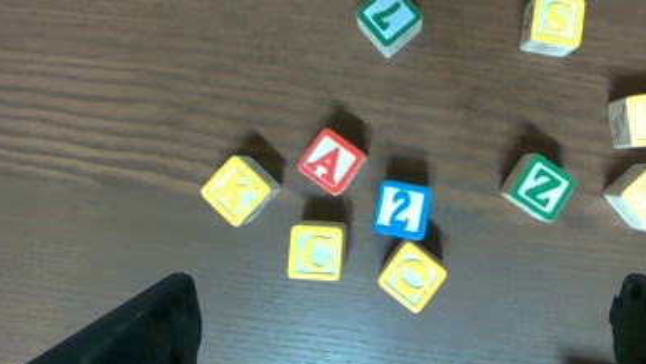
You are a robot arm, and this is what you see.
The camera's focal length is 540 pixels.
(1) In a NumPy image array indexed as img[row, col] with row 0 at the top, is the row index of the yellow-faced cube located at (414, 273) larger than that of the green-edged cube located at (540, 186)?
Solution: Yes.
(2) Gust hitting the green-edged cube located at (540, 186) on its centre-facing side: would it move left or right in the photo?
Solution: Right.
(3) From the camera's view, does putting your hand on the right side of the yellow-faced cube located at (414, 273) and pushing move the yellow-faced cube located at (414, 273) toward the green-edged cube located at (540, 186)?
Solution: No.
